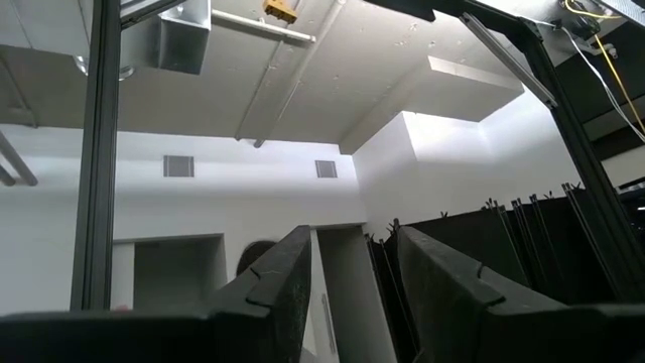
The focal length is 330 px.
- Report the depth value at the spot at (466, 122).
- 3.7 m
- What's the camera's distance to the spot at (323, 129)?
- 3.7 m
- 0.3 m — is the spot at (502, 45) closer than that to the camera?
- no
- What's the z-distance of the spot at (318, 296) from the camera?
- 3.5 m
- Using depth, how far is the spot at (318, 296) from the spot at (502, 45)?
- 3.2 m
